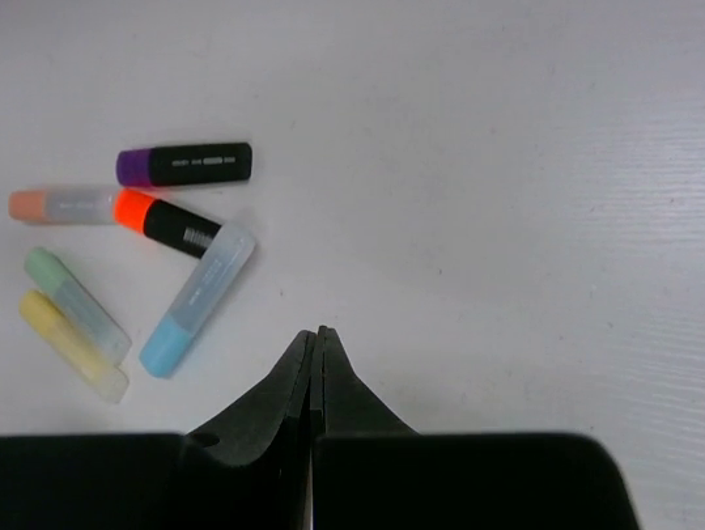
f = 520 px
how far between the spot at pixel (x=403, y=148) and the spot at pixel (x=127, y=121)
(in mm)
216 mm.
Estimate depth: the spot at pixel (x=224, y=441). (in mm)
71 mm.
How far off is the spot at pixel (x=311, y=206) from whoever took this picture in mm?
300 mm.
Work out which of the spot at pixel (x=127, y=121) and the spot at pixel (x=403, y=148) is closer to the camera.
The spot at pixel (x=403, y=148).
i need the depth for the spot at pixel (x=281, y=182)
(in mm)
310 mm.
